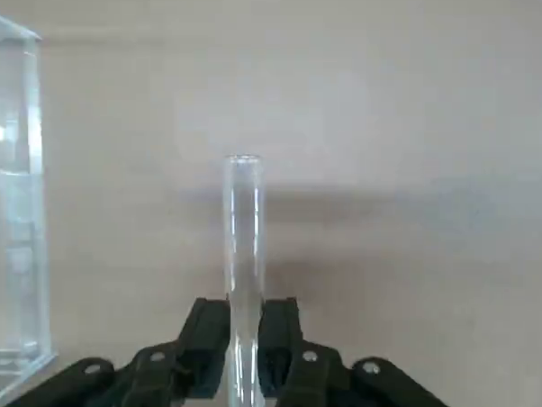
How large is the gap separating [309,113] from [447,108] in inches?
4.75

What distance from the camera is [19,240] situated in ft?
1.097

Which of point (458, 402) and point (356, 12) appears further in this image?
point (458, 402)

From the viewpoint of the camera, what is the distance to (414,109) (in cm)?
30.7

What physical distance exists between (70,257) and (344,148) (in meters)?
0.281

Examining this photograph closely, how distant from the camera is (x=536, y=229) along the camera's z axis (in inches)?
12.40

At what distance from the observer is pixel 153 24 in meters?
0.306

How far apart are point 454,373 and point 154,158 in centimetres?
35.1

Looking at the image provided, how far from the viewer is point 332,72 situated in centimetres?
30.6

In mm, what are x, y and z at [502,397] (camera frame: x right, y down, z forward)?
(224, 188, 335)

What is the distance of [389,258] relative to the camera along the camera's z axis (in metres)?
0.323

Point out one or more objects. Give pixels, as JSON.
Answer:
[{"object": "thin clear glass thermometer", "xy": [244, 230]}]

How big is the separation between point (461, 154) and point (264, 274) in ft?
0.684

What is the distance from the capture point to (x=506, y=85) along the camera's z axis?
0.301 m

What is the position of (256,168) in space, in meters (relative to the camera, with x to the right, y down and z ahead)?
(-0.013, -0.031, 0.315)

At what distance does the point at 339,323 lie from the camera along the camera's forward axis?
1.089 ft

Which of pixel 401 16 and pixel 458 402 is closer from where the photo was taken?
pixel 401 16
